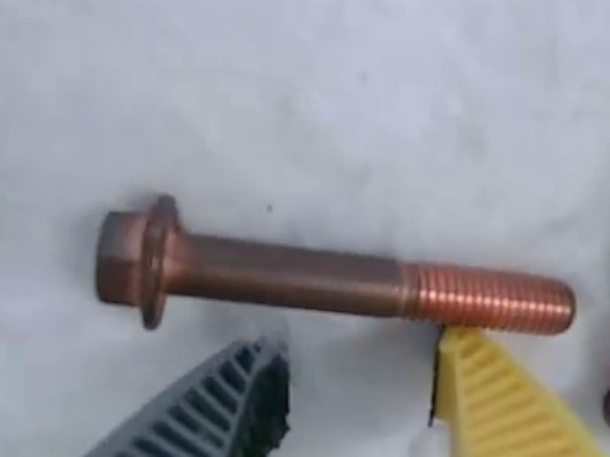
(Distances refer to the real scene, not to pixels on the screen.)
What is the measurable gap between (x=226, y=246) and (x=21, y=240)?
0.116 ft

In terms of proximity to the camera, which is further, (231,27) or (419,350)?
(419,350)

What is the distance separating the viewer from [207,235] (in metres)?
0.116

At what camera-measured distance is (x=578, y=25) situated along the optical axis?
0.105 m

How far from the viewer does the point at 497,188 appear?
0.115m

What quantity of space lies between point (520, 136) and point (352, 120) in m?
0.027

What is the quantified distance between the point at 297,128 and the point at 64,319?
54 millimetres

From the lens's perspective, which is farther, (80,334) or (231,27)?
(80,334)

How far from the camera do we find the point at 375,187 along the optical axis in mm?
115

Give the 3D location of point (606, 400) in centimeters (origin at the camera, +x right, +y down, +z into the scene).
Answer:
(5.5, 3.1, 12.7)

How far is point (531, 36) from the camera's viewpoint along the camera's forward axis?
10.5 cm

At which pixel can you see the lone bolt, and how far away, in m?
(330, 279), 0.114 m

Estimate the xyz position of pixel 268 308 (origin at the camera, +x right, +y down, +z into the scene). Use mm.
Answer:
(-6, 14, 124)

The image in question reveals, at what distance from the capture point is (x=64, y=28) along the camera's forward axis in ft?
0.349

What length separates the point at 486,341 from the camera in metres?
0.117

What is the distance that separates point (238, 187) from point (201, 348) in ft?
0.105

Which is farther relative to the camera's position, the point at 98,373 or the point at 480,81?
the point at 98,373

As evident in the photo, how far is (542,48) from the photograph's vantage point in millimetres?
106
